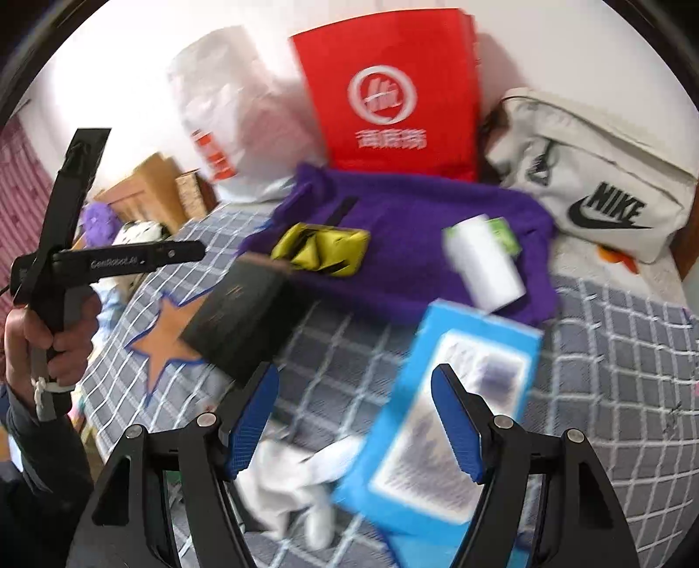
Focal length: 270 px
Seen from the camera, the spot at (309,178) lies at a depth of 38.7 cm.
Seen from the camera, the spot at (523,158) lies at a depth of 26.3 cm.
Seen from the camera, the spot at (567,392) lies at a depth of 17.0 cm.
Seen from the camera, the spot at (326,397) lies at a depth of 22.6 cm.
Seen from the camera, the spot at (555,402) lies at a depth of 17.1 cm.
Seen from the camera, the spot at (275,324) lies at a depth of 24.5 cm.
